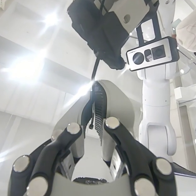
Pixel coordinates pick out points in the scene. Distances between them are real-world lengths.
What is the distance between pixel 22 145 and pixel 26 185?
5069 mm

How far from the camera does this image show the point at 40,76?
5224 millimetres

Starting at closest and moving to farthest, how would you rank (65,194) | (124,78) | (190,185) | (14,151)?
(65,194) → (190,185) → (14,151) → (124,78)

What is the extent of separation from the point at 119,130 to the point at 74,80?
590.2 centimetres

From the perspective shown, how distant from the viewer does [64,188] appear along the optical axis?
62 mm

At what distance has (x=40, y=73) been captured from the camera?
17.178 ft

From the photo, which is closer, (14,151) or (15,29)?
(14,151)

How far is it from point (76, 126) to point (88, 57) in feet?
20.725

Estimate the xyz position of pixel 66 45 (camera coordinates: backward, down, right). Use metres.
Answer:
(-5.702, -2.214, -1.349)

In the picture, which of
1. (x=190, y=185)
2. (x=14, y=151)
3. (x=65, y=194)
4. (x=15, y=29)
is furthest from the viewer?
(x=15, y=29)

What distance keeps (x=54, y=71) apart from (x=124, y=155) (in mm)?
5857

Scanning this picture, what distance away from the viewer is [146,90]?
474mm

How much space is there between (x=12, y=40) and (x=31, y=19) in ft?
3.989

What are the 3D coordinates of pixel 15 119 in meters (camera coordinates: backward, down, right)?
(-4.363, 0.680, -2.618)

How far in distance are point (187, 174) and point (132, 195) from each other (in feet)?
1.487

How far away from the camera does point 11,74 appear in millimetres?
4594

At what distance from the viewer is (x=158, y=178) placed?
66 mm

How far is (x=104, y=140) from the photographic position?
0.090 meters

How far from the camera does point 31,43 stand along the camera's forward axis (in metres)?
5.076

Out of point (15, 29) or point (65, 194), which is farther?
point (15, 29)

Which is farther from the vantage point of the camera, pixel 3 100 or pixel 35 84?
pixel 35 84

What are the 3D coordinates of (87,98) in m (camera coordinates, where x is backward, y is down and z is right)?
(-0.108, 0.000, -0.008)

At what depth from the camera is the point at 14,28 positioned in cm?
481.3
